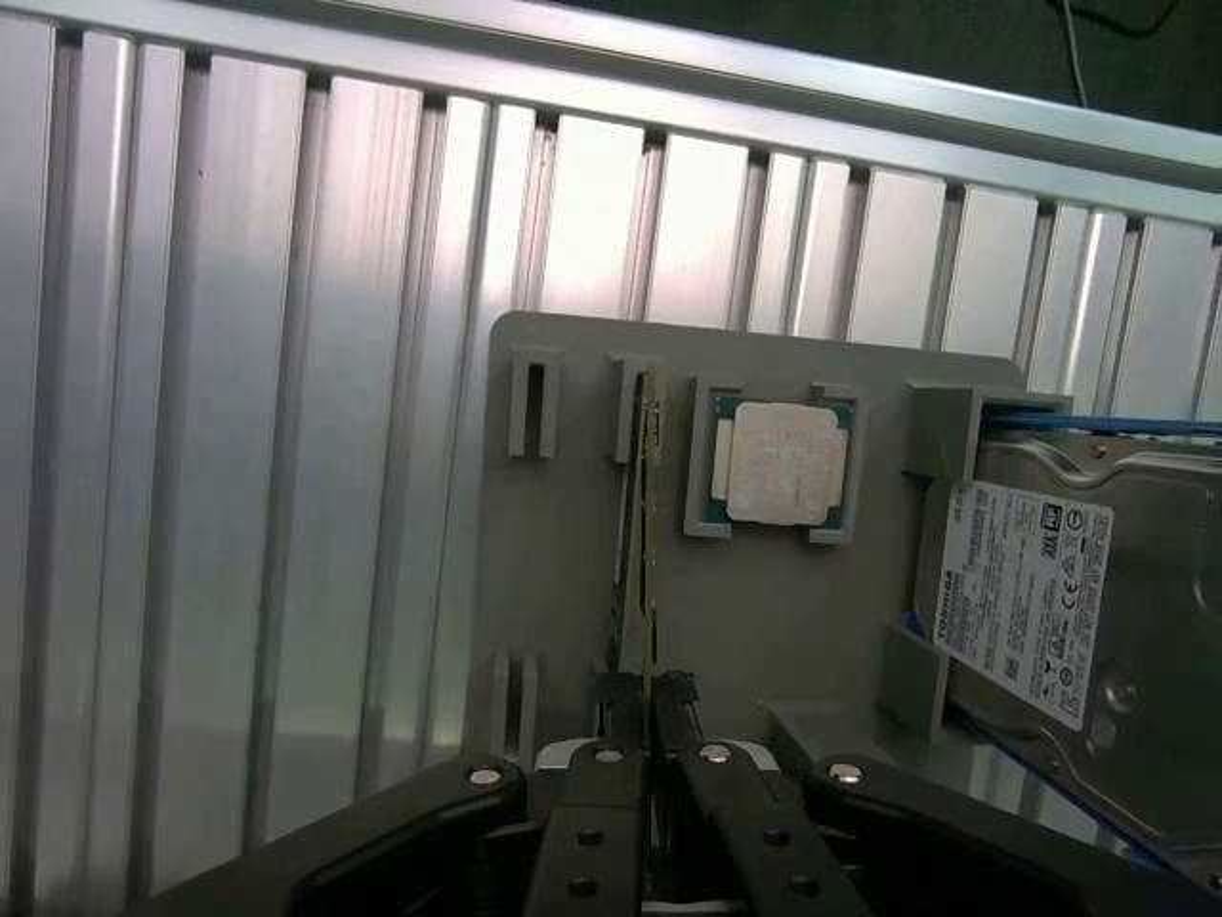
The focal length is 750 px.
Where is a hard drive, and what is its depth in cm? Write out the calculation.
Location: (1072, 568)
Edge pixels: (1068, 432), (1068, 793)
Span in the image = 793 − 432 = 361 px
True span ≈ 10.2 cm
Depth = focal length × true span / span in the image = 750 × 10.2 / 361 = 21.2 cm
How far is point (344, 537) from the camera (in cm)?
27.3
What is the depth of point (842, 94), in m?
0.280
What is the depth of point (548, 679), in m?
0.278
